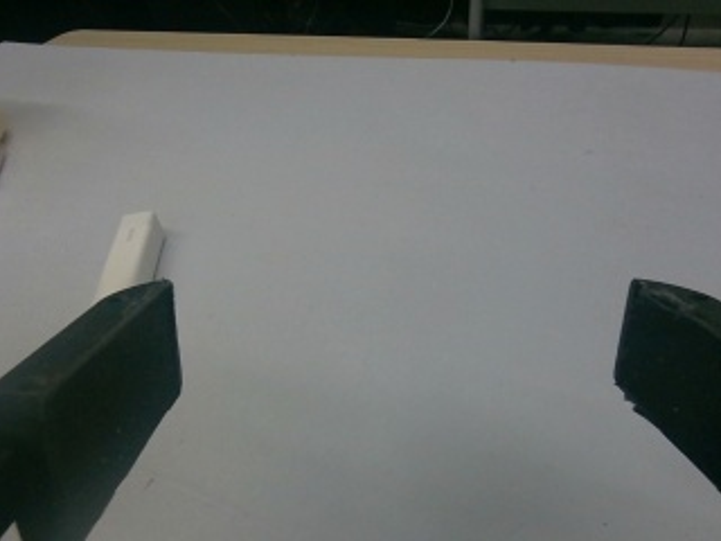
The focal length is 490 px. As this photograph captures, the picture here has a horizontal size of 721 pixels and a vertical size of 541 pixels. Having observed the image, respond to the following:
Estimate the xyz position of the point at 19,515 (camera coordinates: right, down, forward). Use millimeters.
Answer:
(-43, 31, 60)

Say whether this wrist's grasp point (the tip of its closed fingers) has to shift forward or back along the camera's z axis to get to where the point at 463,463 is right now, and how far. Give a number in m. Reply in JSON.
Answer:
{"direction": "forward", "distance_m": 0.067}

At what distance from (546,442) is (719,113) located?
0.877 ft

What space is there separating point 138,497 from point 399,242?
16.7 cm

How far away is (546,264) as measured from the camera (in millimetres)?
242

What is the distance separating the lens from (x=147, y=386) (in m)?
0.080

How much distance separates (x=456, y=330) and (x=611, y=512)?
88 mm

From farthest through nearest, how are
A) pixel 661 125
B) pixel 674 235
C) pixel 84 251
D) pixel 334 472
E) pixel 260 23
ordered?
pixel 260 23 → pixel 661 125 → pixel 84 251 → pixel 674 235 → pixel 334 472

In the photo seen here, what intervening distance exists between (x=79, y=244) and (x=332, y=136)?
0.586ft

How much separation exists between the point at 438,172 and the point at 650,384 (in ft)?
0.774

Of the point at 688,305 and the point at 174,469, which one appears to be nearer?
the point at 688,305

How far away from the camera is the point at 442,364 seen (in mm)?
209

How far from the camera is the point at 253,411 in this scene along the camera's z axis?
20.2cm

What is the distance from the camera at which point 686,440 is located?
0.250ft

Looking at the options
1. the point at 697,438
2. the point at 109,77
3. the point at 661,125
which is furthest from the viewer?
the point at 109,77

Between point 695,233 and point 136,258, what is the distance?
28.2 centimetres

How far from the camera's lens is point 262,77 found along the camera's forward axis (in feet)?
1.404

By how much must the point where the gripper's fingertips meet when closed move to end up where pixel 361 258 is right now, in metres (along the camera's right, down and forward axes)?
(-0.006, -0.015, 0.146)

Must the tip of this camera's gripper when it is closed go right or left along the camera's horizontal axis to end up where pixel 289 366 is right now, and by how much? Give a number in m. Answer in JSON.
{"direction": "left", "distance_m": 0.038}

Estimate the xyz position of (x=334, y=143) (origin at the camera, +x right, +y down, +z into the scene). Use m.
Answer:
(-0.018, -0.089, 0.340)

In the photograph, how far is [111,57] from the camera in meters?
0.501

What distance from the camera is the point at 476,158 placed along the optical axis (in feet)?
1.015

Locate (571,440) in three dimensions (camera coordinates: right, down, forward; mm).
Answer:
(78, 63, 181)

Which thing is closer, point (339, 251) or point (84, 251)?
point (339, 251)

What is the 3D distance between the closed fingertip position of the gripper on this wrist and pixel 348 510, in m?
0.097

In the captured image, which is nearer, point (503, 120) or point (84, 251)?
point (84, 251)

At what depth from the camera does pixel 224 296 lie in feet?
0.818
